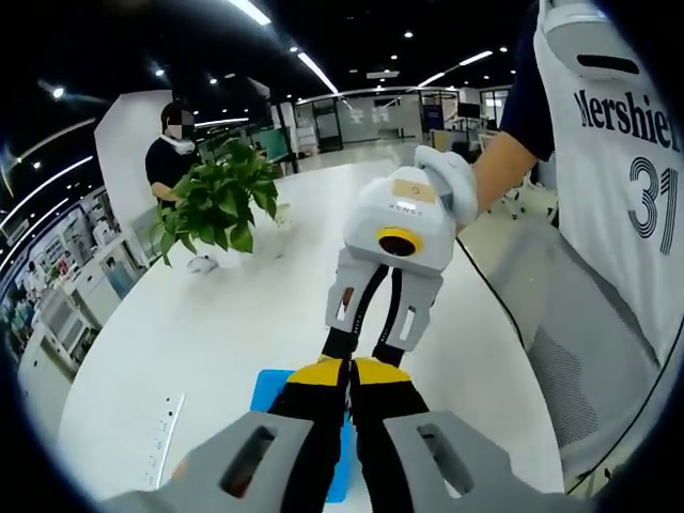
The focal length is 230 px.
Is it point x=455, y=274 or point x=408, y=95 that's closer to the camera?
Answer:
point x=455, y=274
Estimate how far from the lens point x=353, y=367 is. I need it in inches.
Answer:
4.3
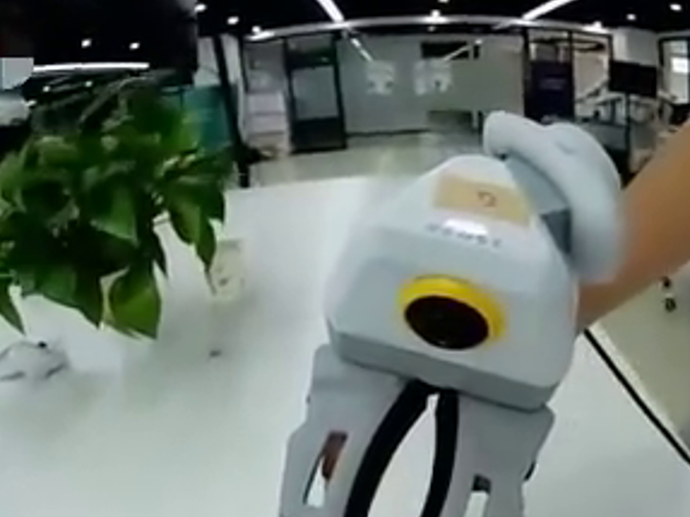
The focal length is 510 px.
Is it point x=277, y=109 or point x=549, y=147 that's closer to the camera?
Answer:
point x=549, y=147
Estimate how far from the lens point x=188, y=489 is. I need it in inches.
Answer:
14.5
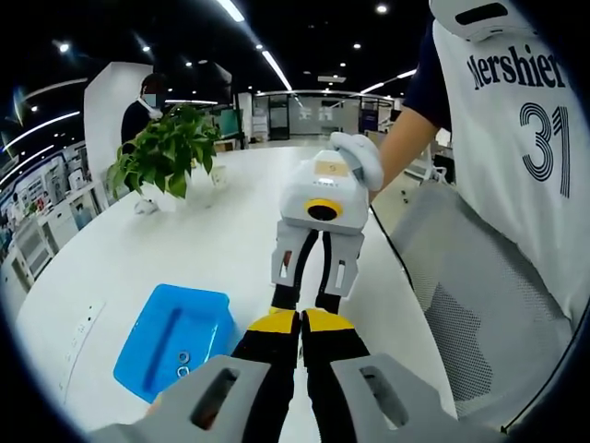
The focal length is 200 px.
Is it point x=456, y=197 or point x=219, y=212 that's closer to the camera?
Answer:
point x=456, y=197
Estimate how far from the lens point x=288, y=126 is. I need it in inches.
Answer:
229.1
